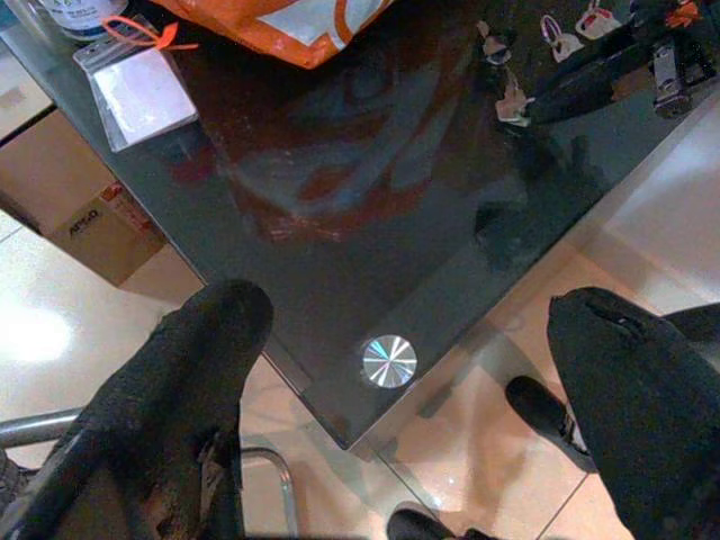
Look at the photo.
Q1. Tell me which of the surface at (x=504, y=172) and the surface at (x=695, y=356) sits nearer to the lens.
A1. surface at (x=695, y=356)

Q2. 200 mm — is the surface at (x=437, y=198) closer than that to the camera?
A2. No.

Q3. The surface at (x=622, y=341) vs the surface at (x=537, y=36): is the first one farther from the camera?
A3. No.

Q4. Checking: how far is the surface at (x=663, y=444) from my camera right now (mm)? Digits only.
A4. 66

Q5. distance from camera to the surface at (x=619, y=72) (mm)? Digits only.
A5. 238

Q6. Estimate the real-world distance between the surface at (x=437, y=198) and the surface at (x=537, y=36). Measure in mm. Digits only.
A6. 146

